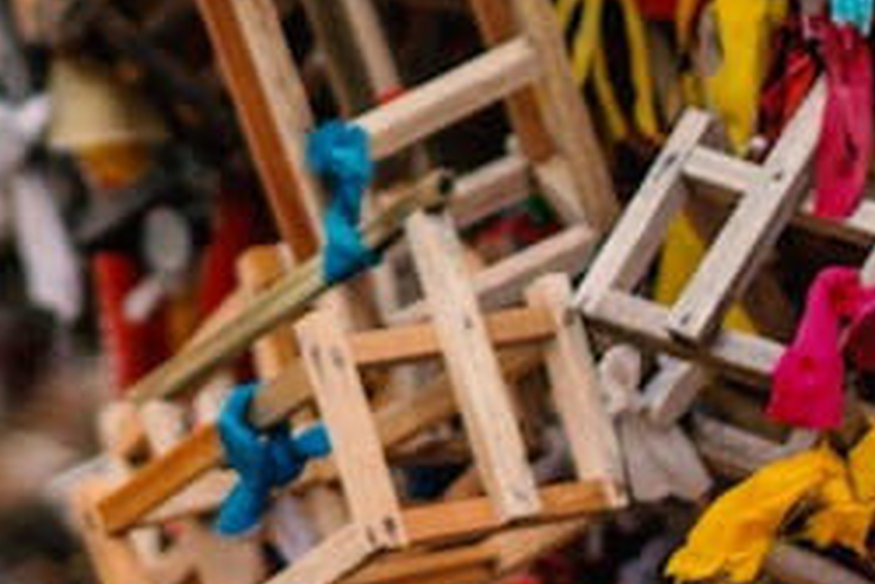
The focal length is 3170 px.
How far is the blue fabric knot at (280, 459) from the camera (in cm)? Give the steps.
Edges: (244, 383), (244, 537)
Actual size ≈ 19.7 cm
Size in the image = 537 − 383 = 154 px
Depth = focal length × actual size ÷ size in the image = 3170 × 19.7 ÷ 154 = 405.5 cm
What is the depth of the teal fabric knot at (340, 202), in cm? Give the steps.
Edges: (331, 120), (354, 278)
Actual size ≈ 20.6 cm
Size in the image = √((354 − 331)² + (278 − 120)²) = 160 px
Depth = focal length × actual size ÷ size in the image = 3170 × 20.6 ÷ 160 = 408.1 cm
